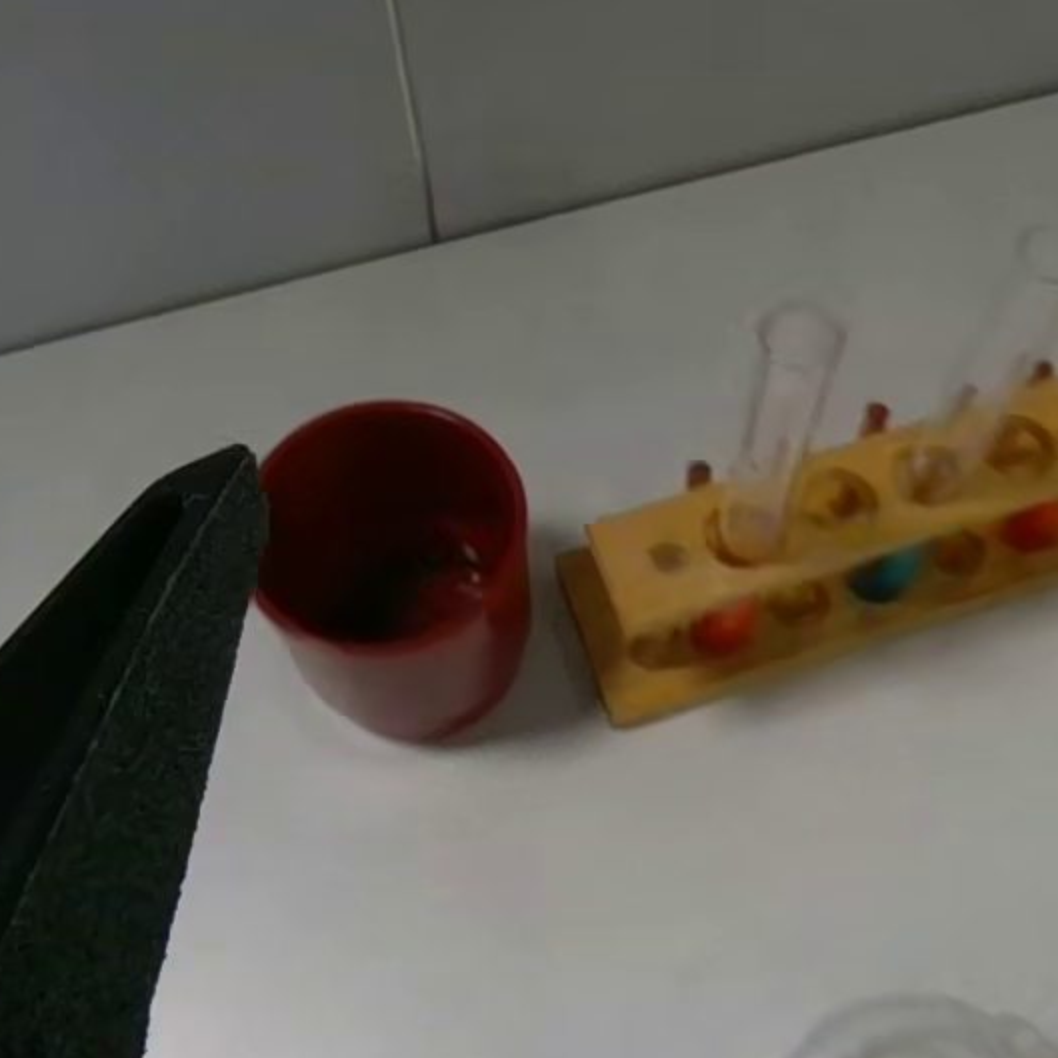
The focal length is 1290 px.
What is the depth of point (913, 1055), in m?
0.384
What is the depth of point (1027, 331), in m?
0.522
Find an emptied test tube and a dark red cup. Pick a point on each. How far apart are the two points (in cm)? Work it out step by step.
Emptied test tube: at (803, 333), depth ≈ 52.0 cm
Dark red cup: at (395, 577), depth ≈ 45.3 cm
Difference across the image ≈ 17.8 cm
Depth difference = 52.0 − 45.3 = 6.7 cm
Straight-line distance = √(difference across the image² + depth difference²) = √(17.8² + 6.7²) = 19.0 cm
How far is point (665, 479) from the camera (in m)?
0.486
